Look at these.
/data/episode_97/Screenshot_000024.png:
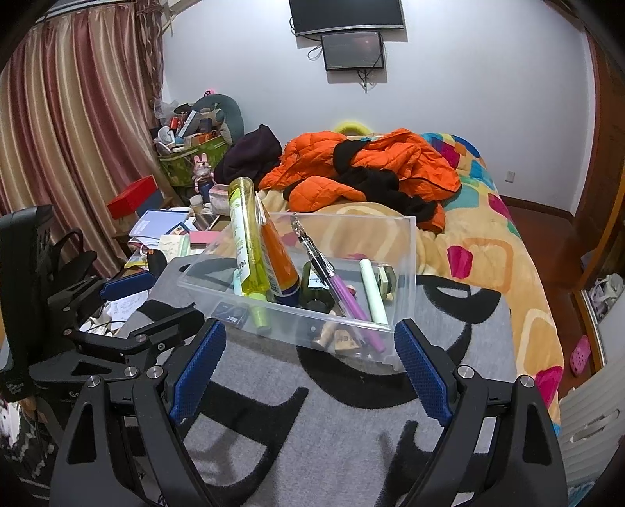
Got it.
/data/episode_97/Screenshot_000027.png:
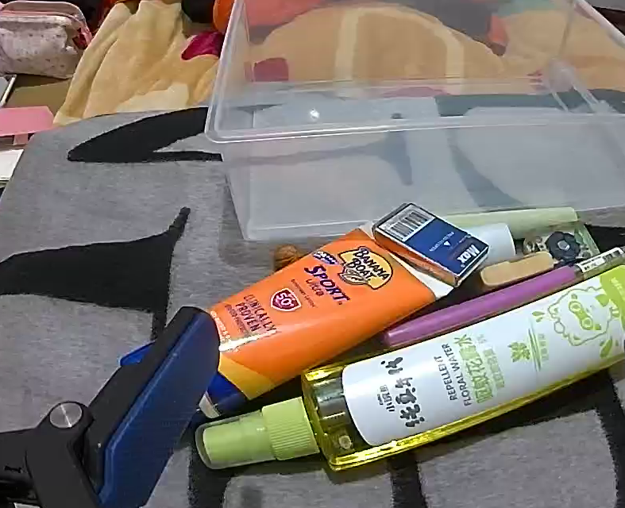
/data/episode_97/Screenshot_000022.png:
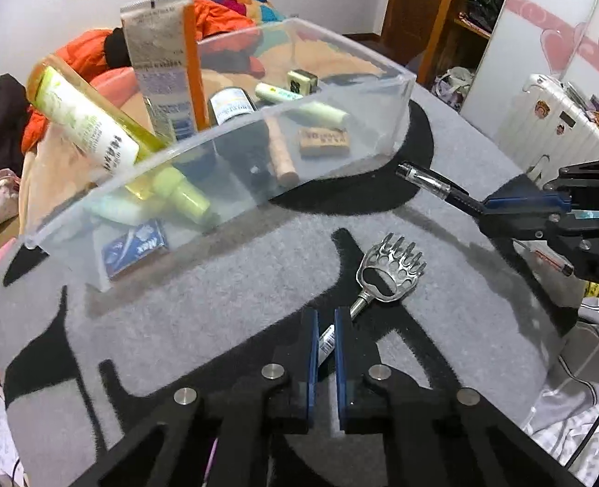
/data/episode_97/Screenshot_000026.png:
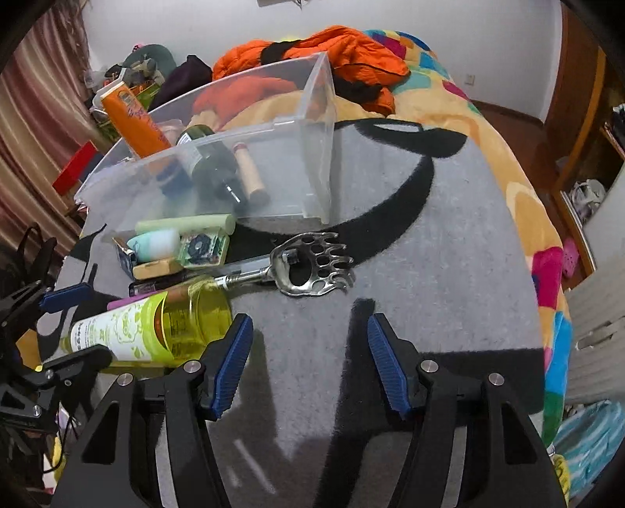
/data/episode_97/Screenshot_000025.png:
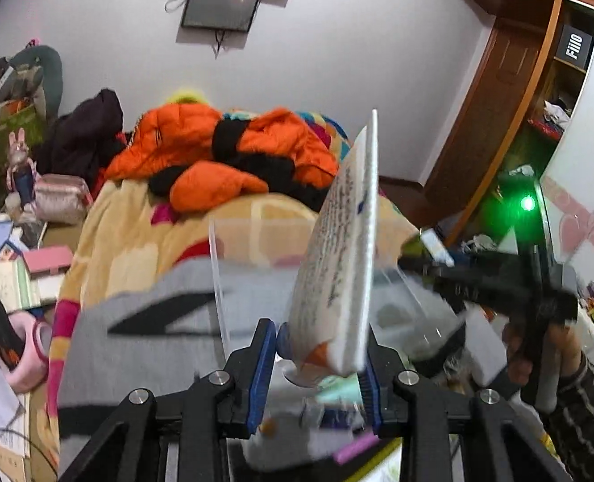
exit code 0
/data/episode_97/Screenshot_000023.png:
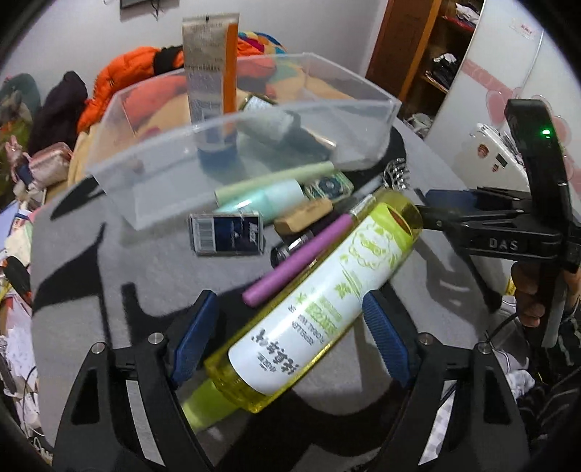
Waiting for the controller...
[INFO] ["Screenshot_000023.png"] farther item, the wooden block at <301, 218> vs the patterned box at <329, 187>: patterned box
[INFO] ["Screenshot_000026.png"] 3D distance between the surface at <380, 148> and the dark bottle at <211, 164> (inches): 5.1
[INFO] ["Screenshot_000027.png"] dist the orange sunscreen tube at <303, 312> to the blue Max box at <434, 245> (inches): 2.6
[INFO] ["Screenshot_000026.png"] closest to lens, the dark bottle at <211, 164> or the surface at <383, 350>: surface at <383, 350>
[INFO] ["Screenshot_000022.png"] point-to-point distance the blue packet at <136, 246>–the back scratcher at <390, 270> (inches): 6.2
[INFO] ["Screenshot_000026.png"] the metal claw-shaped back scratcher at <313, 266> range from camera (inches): 5.6
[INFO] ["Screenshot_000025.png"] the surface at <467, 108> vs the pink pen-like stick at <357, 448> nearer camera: pink pen-like stick at <357, 448>
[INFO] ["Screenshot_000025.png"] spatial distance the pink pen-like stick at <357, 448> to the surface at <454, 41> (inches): 103.7
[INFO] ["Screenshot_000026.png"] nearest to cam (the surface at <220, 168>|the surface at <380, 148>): surface at <220, 168>
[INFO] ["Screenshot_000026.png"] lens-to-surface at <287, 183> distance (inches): 5.4
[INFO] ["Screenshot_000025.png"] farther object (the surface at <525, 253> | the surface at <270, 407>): surface at <270, 407>
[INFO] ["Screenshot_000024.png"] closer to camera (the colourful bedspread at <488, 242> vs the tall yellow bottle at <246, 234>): tall yellow bottle
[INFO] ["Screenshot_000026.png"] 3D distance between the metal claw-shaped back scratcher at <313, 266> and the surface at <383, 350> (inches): 2.7
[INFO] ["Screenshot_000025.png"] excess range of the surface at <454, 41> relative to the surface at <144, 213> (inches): 37.7
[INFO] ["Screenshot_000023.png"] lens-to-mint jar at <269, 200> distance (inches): 6.3
